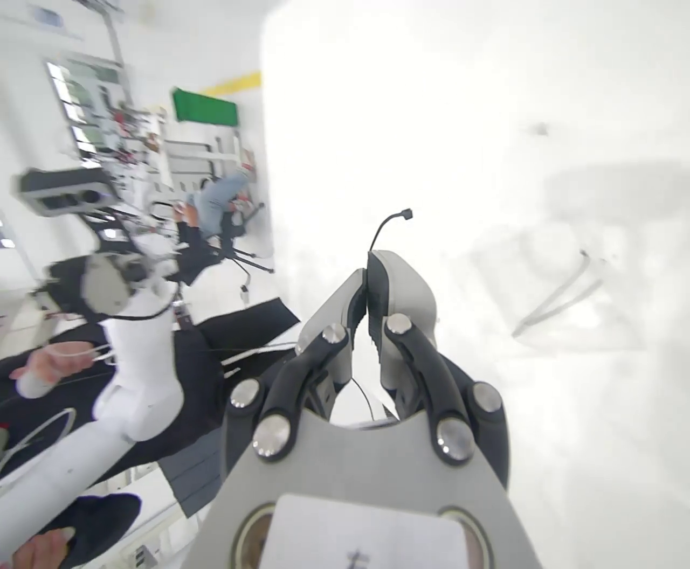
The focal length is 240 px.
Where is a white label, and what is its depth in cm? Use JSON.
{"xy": [312, 532], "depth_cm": 4.5}
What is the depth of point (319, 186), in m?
0.408
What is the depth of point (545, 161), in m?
0.183
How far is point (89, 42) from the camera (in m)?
3.965
